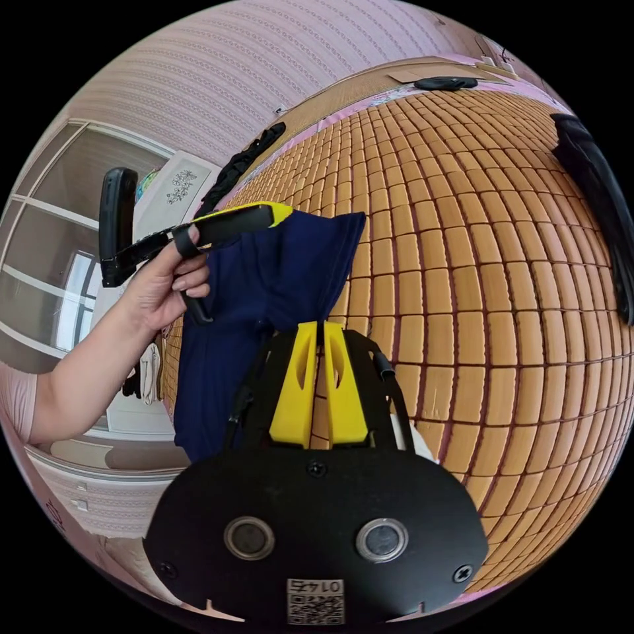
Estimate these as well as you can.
1. In this picture, how far from the camera is the spot at pixel (x=399, y=244)? Answer in a sentence.
Measured from the camera, the spot at pixel (x=399, y=244) is 16.8cm away.
2. Guess how far the spot at pixel (x=234, y=255) is from the lens. Answer in a sentence.
In this image, the depth of the spot at pixel (x=234, y=255) is roughly 39.0cm.
3. closer one? the spot at pixel (x=468, y=253) / the spot at pixel (x=232, y=186)
Answer in a sentence.
Between the spot at pixel (x=468, y=253) and the spot at pixel (x=232, y=186), the one more in the foreground is the spot at pixel (x=468, y=253).
4. How far does the camera sit from the spot at pixel (x=168, y=333)? Answer in a sentence.
The spot at pixel (x=168, y=333) appears at a camera distance of 77.5cm.
5. Give me the range from the camera to the spot at pixel (x=456, y=322). Answer in a sentence.
In this image, the depth of the spot at pixel (x=456, y=322) is roughly 12.3cm.
